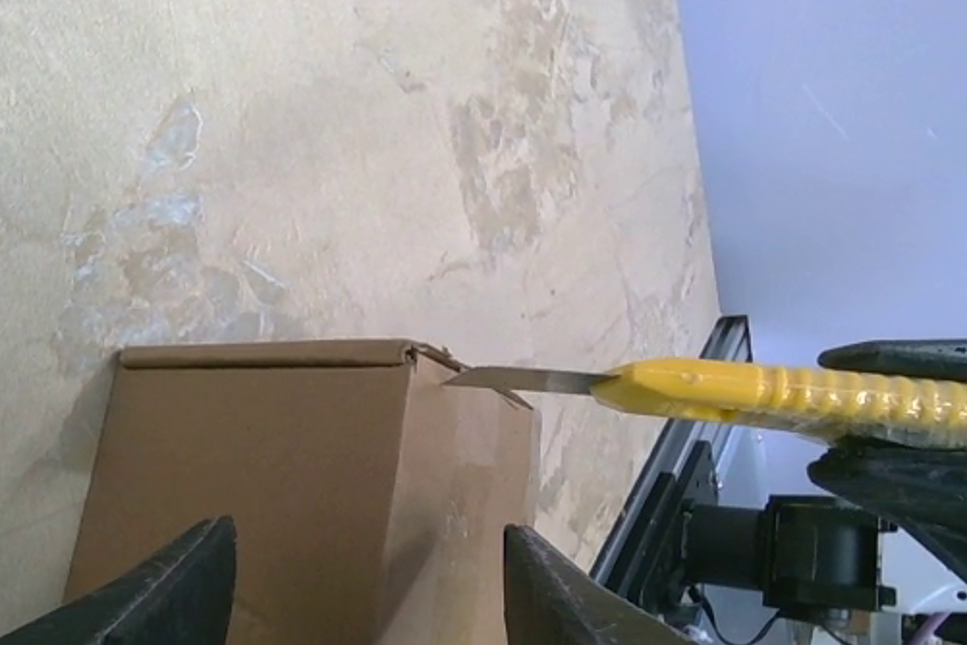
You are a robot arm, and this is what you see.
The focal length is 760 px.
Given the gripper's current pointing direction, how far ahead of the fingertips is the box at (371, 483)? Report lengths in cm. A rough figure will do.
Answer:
That'd be 1 centimeter.
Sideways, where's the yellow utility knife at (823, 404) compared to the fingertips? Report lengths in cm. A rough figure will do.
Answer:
8 centimeters right to line up with the yellow utility knife.
